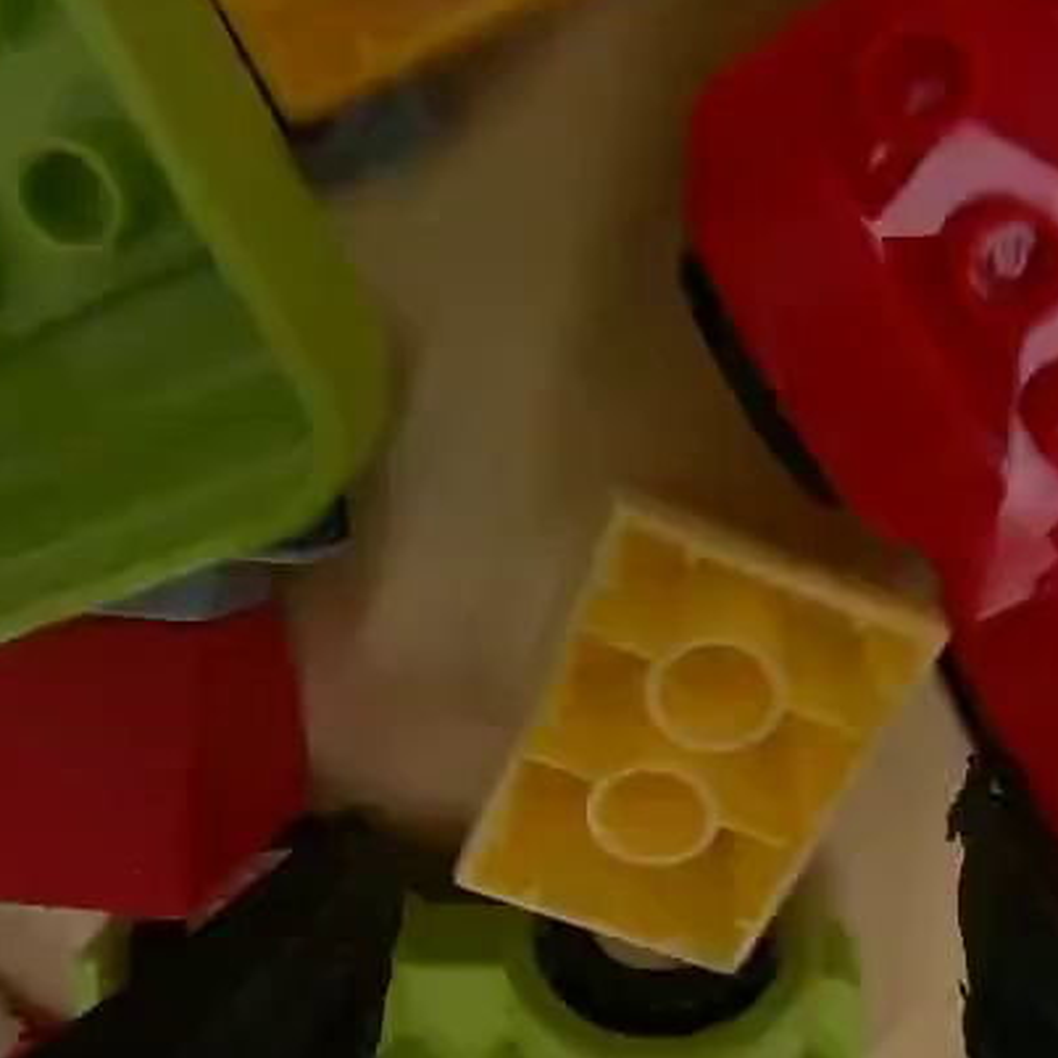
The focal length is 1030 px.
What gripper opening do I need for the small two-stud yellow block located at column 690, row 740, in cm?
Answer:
2.8 centimetres
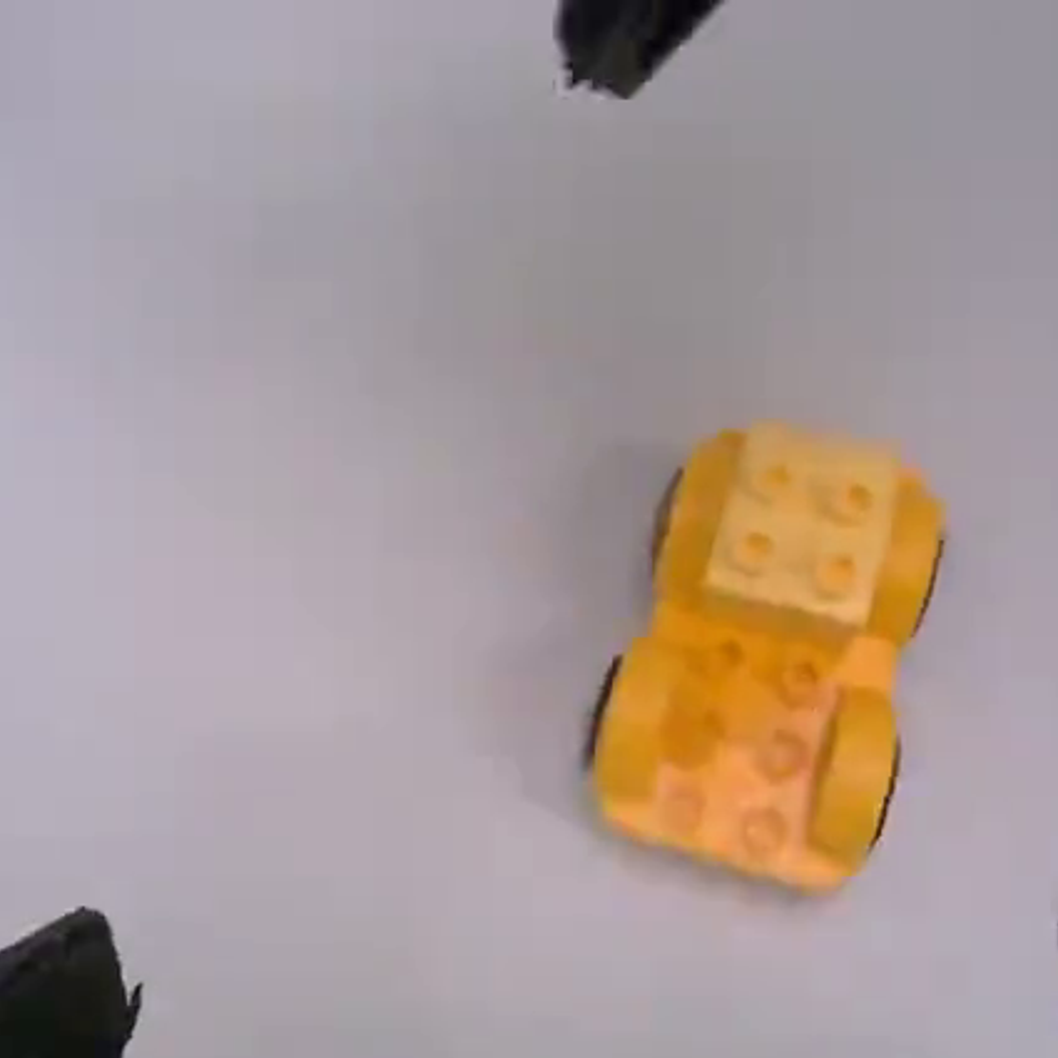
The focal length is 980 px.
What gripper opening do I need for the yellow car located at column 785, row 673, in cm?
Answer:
5.1 centimetres
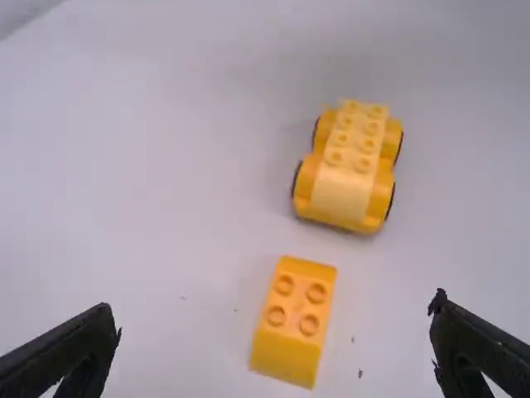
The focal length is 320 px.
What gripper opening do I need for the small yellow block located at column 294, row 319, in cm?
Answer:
3.1 centimetres
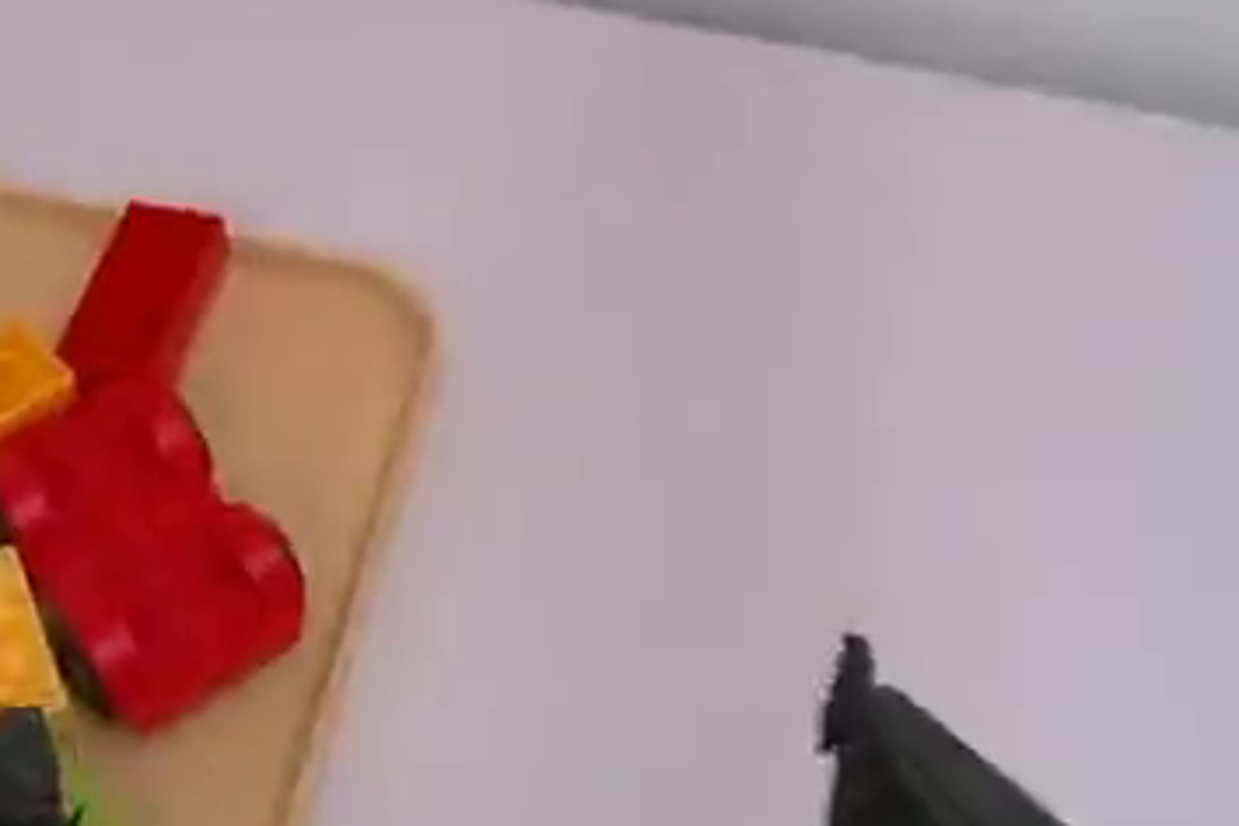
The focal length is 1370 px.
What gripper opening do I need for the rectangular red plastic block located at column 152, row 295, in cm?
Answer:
3.6 centimetres
